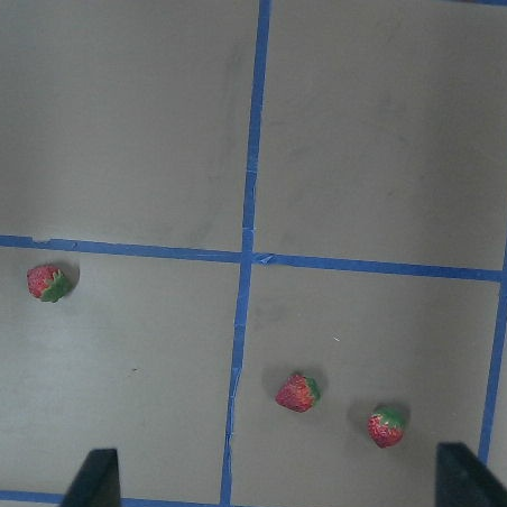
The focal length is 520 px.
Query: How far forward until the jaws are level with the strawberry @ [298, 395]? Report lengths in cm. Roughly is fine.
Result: approximately 28 centimeters
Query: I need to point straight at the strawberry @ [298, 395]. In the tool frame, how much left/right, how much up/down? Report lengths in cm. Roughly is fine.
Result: 4 centimeters to the right and 8 centimeters down
